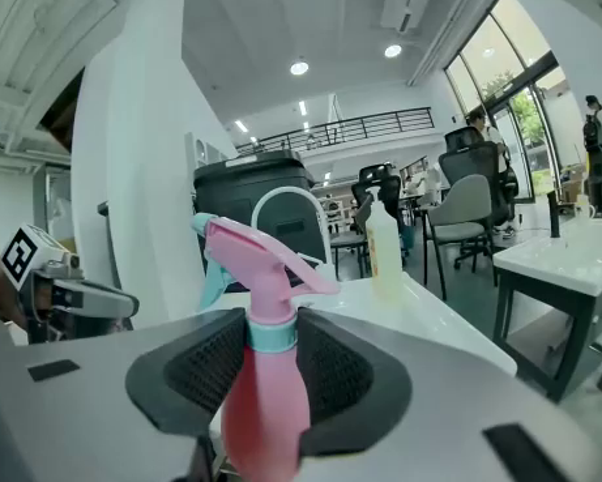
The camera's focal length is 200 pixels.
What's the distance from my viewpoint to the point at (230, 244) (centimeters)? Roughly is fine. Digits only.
11
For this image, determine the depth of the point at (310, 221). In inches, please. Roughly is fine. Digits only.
33
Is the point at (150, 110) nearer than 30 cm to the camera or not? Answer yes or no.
No.
